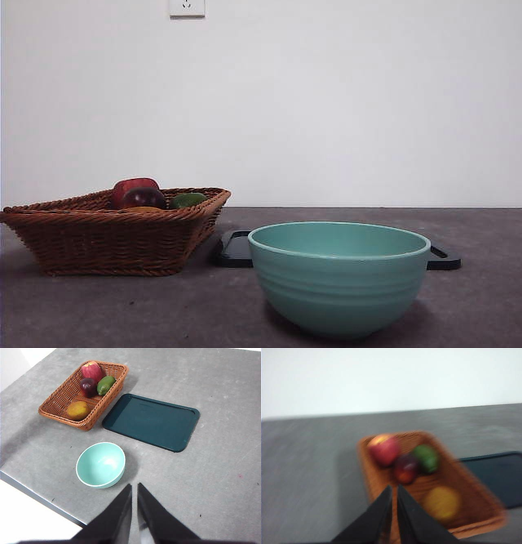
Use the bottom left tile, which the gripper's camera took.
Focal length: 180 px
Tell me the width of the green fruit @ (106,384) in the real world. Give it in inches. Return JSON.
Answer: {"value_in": 1.7}
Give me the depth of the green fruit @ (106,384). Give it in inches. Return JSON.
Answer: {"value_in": 23.6}
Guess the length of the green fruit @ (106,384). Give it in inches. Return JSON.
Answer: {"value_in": 2.9}
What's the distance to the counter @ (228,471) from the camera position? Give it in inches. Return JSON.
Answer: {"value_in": 17.1}
